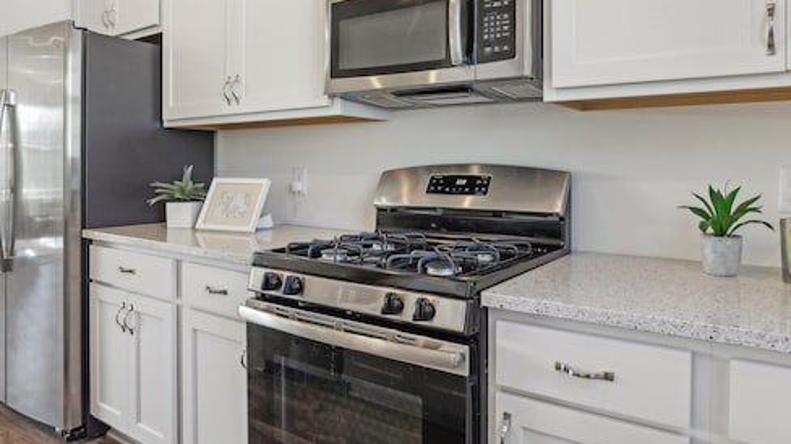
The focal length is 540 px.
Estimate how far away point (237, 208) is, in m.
2.318
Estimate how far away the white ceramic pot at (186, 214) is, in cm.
235.5
